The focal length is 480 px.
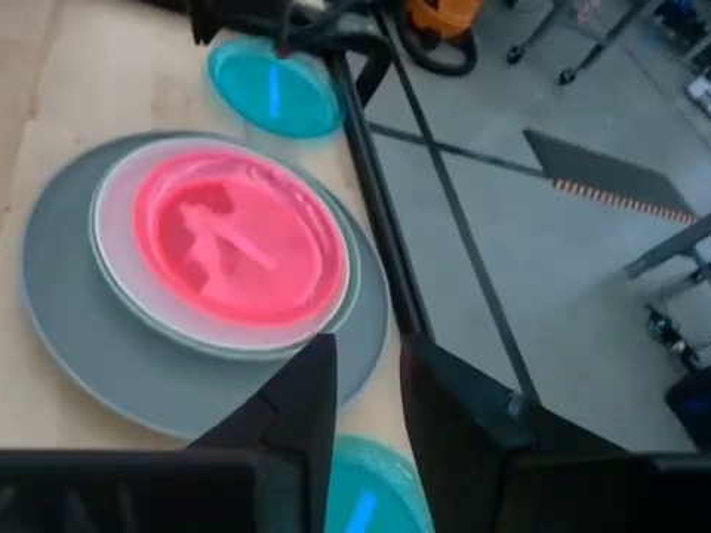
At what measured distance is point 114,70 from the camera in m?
0.425

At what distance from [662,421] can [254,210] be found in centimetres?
219.7

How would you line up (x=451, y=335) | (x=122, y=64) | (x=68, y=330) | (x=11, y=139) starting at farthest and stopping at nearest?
(x=451, y=335) → (x=122, y=64) → (x=11, y=139) → (x=68, y=330)

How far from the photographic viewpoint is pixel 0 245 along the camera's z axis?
0.290 meters

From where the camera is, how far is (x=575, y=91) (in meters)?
3.806

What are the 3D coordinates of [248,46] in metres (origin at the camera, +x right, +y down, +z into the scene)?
(-0.123, -0.251, 0.540)

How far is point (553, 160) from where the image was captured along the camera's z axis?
2.900 m

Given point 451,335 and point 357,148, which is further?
point 451,335

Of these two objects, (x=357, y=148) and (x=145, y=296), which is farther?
(x=357, y=148)

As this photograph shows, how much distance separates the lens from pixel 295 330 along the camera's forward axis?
0.323 metres

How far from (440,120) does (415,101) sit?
0.561 feet

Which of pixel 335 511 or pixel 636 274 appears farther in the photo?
pixel 636 274

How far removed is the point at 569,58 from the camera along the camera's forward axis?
417.3 cm

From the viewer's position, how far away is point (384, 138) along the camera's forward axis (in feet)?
7.461

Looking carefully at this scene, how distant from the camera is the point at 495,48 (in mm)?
3575

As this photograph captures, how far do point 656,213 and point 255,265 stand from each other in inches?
135.70

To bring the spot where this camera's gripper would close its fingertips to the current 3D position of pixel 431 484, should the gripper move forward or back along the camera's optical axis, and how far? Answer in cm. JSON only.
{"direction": "back", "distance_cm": 2.4}

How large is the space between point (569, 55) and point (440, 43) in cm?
161.3

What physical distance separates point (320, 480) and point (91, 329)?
0.822 feet

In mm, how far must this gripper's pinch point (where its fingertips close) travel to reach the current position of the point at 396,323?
309

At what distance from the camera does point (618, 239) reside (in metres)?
2.742

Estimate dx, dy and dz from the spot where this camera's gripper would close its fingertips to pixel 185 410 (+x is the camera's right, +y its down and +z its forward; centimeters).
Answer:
(-10.3, 6.7, 17.0)

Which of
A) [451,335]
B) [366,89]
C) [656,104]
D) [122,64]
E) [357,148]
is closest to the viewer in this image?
[122,64]

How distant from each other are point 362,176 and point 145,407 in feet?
1.035

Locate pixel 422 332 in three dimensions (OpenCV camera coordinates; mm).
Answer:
(55, 55, 406)

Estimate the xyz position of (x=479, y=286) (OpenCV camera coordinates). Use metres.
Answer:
(0.487, 0.080, 1.954)

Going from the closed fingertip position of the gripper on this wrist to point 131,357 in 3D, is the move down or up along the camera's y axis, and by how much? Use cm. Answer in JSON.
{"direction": "down", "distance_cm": 3.6}
